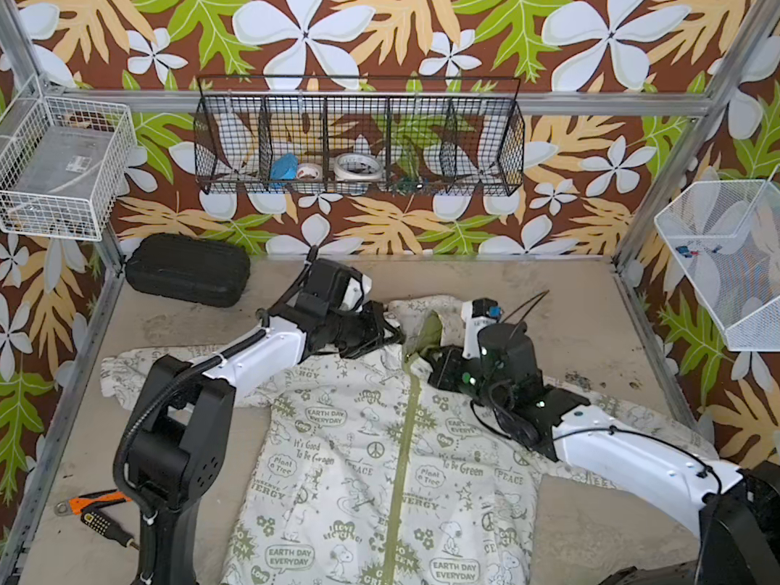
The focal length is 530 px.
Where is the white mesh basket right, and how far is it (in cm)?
(775, 270), 82.8 cm
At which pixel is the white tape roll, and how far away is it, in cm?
(347, 166), 100.1 cm
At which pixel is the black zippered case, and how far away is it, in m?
(212, 273), 1.135 m
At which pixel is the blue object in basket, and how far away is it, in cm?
(284, 167), 94.6 cm
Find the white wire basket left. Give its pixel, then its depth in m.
(59, 166), 0.880 m
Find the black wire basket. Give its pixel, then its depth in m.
(465, 135), 0.994 m
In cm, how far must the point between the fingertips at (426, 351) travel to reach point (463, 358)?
10.3
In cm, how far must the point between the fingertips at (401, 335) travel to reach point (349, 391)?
15.7
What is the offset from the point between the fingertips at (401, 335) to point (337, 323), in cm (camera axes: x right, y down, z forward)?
-11.1, -2.3, -11.5
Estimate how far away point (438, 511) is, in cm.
86.3
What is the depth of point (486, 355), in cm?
67.8
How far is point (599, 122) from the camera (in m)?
1.01
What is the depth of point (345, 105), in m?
0.94
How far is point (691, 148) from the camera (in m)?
1.02
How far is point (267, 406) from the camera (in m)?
0.97
